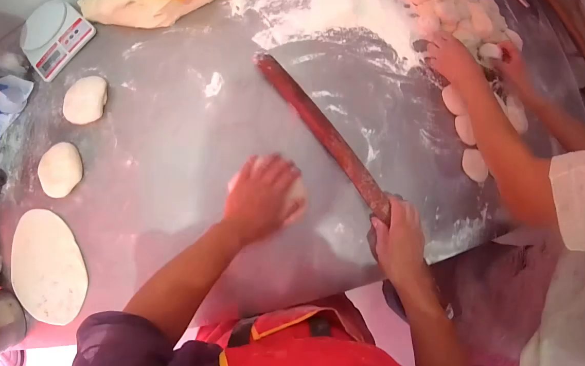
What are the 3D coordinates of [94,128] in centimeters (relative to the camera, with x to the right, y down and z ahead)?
(-36.1, -11.5, 50.1)

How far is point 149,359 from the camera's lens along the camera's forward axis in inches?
8.64

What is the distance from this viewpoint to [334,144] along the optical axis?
0.498m

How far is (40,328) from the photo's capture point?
17.17 inches

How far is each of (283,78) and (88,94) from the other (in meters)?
0.350

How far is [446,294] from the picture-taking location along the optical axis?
0.631m

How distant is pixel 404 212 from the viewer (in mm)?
474

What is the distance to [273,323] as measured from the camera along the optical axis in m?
0.444

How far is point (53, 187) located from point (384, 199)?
1.900ft

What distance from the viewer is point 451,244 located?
1.750ft

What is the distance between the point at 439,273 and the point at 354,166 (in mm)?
431

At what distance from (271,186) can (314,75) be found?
22.2 centimetres

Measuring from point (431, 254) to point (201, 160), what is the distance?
43.5 cm

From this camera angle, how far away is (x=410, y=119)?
548 millimetres

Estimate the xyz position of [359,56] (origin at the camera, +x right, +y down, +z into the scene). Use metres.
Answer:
(0.130, -0.237, 0.549)

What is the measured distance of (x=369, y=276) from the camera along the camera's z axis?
591mm

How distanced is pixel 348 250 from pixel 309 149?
0.592 feet

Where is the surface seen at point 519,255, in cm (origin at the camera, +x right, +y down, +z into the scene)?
(44.9, 11.5, 48.5)
